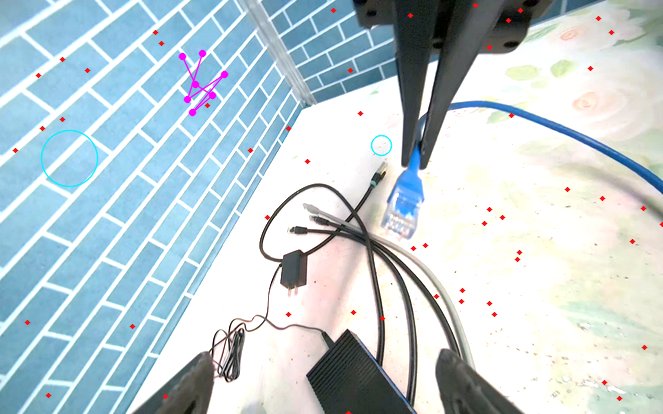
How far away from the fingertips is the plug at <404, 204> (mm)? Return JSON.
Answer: {"answer_mm": 68}
